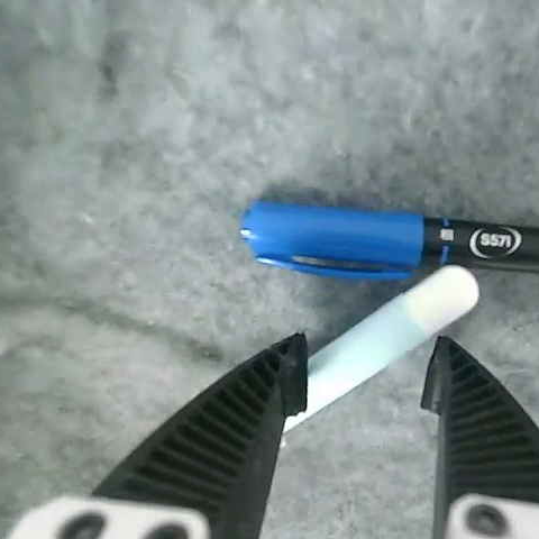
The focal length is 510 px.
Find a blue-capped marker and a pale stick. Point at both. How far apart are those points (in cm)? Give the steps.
Blue-capped marker: at (346, 238), depth ≈ 11.9 cm
Pale stick: at (408, 320), depth ≈ 12.1 cm
Offset in the image plane ≈ 2.4 cm
Depth offset = 12.1 - 11.9 = 0.2 cm
Straight-line distance = sqrt(offset in the image plane^2 + depth offset^2) = sqrt(2.4^2 + 0.2^2) = 2.4 cm
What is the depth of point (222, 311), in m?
0.131
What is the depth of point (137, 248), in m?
0.124
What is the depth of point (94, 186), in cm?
11.9
